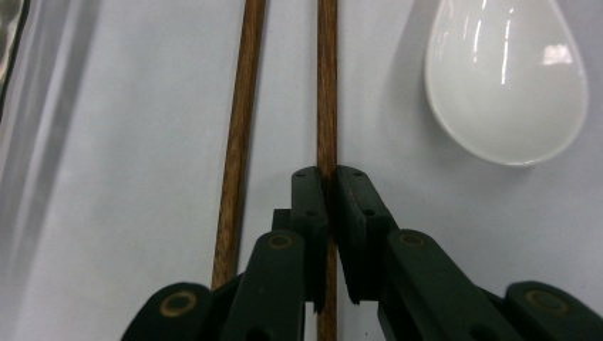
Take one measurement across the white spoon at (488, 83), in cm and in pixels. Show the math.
True size ≈ 4.5 cm
Endpoints: (425, 83), (586, 83)
Apparent size = 586 − 425 = 161 px
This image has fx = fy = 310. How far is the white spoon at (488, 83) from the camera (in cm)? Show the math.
Distance = focal length × true size / apparent size = 310 × 4.5 / 161 = 8.7 cm
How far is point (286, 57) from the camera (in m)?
0.106
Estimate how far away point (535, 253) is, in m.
0.107
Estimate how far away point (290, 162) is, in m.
0.111
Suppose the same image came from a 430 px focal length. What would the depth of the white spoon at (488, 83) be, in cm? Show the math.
Distance = focal length × true size / apparent size = 430 × 4.5 / 161 = 12.0 cm
